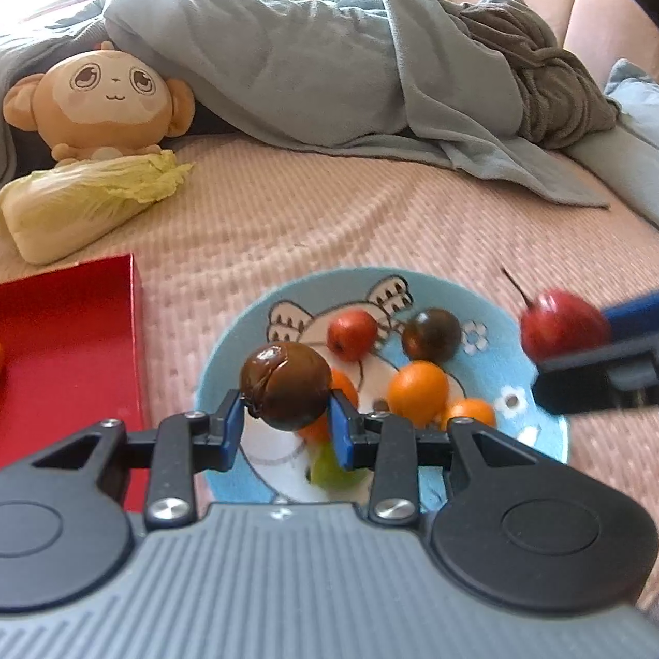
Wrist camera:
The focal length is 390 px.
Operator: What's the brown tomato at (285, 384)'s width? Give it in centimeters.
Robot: 3.6 cm
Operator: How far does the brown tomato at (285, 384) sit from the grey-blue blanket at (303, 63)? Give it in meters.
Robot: 0.420 m
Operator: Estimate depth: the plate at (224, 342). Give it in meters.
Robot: 0.211 m
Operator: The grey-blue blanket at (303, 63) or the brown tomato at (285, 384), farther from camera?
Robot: The grey-blue blanket
